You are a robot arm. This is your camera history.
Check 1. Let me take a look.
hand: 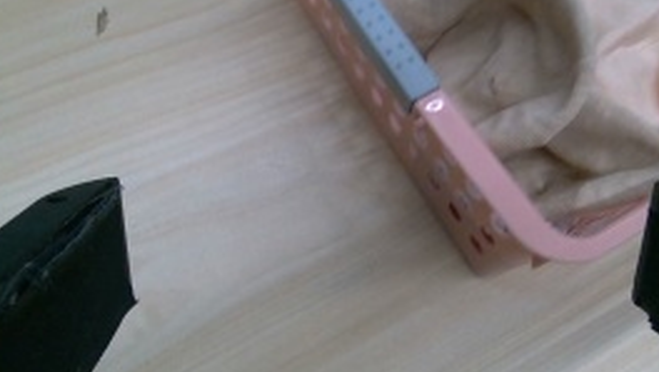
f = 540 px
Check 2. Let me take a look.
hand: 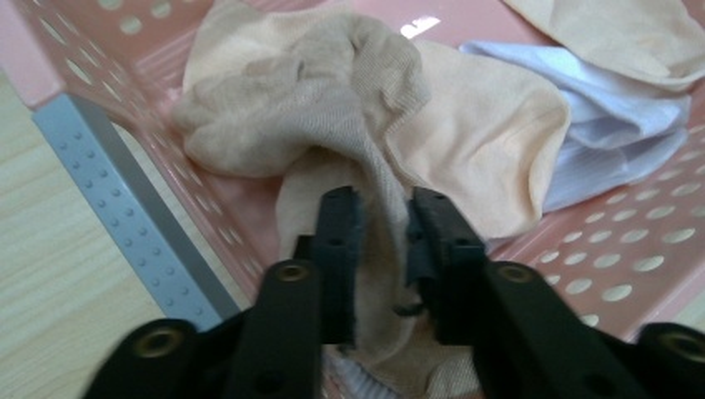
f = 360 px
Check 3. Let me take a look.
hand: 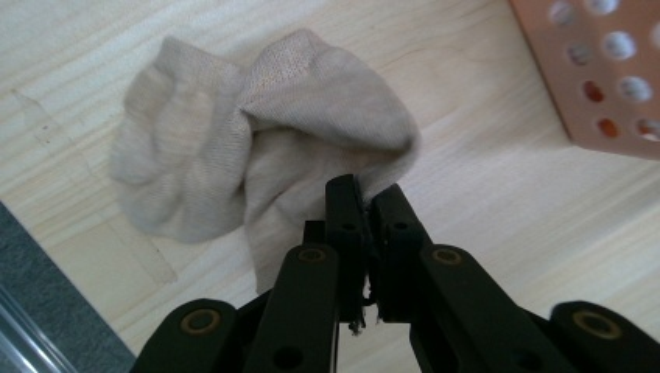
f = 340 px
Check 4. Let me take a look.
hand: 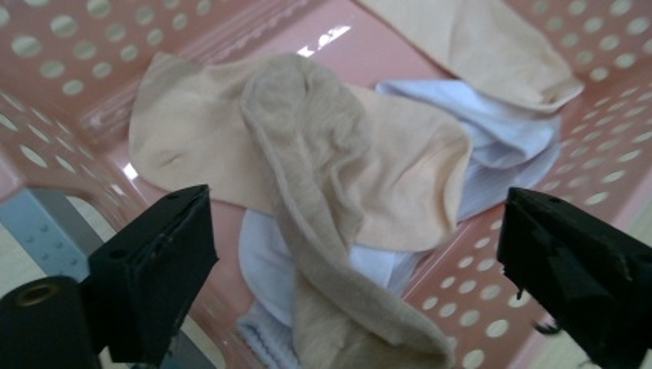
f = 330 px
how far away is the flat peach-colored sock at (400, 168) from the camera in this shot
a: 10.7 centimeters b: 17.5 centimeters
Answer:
b: 17.5 centimeters
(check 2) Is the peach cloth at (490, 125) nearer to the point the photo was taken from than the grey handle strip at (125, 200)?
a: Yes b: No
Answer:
b: No
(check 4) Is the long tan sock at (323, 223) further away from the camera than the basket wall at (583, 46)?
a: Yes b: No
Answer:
b: No
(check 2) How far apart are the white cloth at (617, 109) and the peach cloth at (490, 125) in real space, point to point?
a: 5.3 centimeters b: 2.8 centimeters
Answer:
a: 5.3 centimeters
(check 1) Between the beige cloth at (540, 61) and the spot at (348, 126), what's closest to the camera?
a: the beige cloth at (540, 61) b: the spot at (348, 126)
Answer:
a: the beige cloth at (540, 61)
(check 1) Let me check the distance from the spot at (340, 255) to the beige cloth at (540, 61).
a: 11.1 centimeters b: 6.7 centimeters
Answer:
a: 11.1 centimeters
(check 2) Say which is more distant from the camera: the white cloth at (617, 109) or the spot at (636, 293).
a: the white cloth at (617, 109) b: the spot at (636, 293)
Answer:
a: the white cloth at (617, 109)
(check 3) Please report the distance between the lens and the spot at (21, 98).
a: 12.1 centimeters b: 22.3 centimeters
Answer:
a: 12.1 centimeters
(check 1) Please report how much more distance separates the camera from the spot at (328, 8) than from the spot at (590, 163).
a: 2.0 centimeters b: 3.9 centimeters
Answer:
b: 3.9 centimeters
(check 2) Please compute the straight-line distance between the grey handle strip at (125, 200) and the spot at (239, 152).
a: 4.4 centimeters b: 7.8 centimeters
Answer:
a: 4.4 centimeters
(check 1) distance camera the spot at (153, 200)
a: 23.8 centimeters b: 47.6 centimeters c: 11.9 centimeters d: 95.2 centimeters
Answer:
a: 23.8 centimeters
